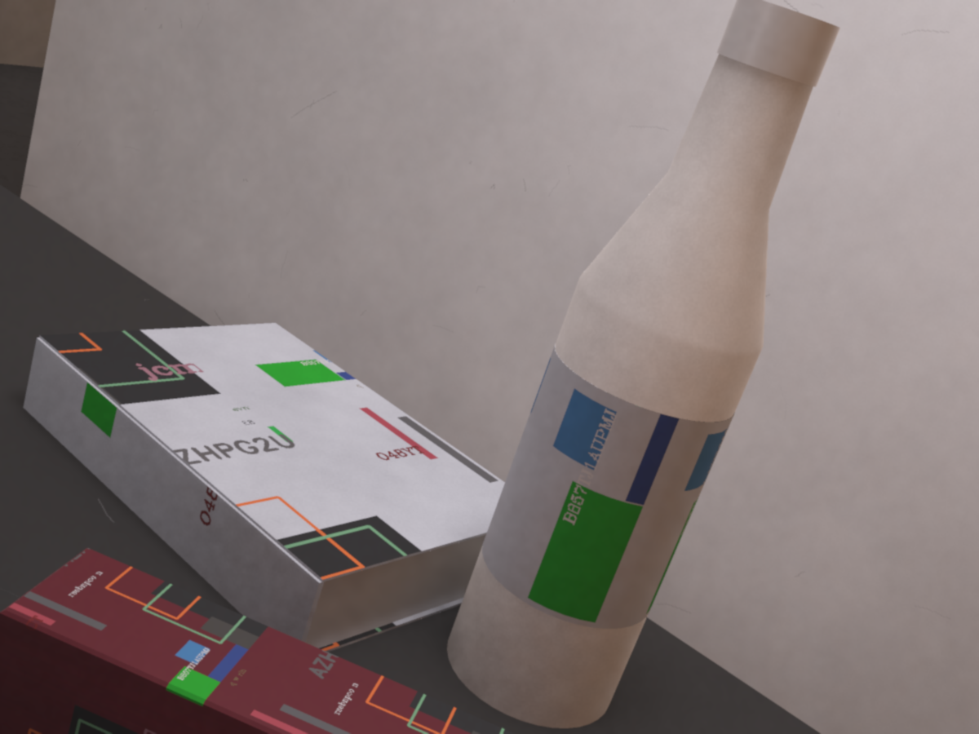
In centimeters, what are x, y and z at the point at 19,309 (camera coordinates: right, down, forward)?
(-22.2, -2.7, 53.8)

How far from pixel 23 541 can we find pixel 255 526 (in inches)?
3.07

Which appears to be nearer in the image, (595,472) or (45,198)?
(595,472)

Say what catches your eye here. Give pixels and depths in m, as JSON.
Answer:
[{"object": "book", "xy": [271, 473], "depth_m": 0.402}]

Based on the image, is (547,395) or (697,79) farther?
(697,79)

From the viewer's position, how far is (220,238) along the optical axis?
2.888 feet

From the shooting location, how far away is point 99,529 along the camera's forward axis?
1.293 ft

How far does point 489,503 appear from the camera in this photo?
0.434 metres

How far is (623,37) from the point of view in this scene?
0.662 m

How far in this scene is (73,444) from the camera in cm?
43.3

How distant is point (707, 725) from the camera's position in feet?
1.317

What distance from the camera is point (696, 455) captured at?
1.127 feet

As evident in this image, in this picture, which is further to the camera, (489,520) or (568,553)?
(489,520)

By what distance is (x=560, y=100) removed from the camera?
0.691 meters

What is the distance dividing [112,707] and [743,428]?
444 mm

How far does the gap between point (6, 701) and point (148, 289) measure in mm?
367

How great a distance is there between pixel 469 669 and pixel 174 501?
0.117 meters

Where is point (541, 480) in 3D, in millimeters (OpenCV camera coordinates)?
(16, 35, 352)
